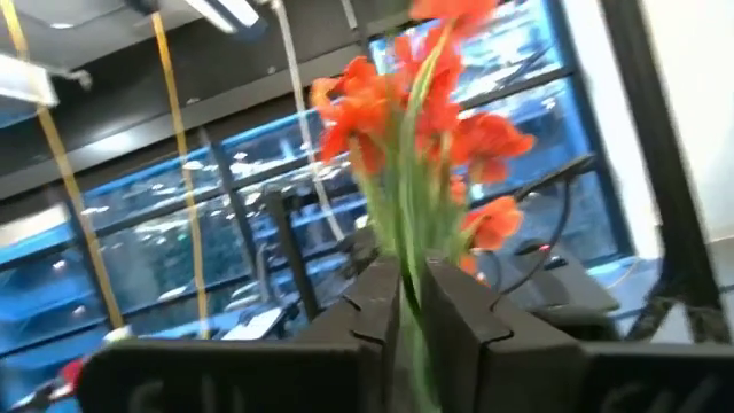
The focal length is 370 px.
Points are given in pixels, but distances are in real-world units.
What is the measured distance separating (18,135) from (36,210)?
2.389 feet

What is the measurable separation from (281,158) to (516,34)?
7.417 feet

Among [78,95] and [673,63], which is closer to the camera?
[673,63]

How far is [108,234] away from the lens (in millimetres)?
3583

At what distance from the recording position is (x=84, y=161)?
3375mm

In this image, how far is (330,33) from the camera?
2.970 meters

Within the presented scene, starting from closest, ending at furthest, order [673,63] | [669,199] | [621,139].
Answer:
[669,199] < [673,63] < [621,139]

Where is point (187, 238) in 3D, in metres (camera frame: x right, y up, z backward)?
(-1.728, -0.265, -3.487)

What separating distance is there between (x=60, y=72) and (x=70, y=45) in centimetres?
48.1

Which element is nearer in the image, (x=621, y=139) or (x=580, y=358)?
(x=580, y=358)

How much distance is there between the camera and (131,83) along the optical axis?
128.33 inches

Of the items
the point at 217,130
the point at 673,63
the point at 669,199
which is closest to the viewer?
the point at 669,199

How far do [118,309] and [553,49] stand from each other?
4674 millimetres

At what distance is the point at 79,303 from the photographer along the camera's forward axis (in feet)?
12.031

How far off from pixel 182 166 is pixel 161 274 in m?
1.080

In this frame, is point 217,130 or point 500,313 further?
point 217,130

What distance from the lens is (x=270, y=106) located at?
3.239 metres

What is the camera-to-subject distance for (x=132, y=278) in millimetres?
3619

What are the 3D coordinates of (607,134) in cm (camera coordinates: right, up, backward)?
(191.1, 60.7, -296.5)

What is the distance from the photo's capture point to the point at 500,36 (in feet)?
10.175

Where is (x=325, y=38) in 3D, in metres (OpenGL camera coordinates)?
(-0.365, 1.383, -2.978)

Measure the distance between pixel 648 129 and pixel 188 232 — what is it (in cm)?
366.4

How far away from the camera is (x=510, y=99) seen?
123.69 inches
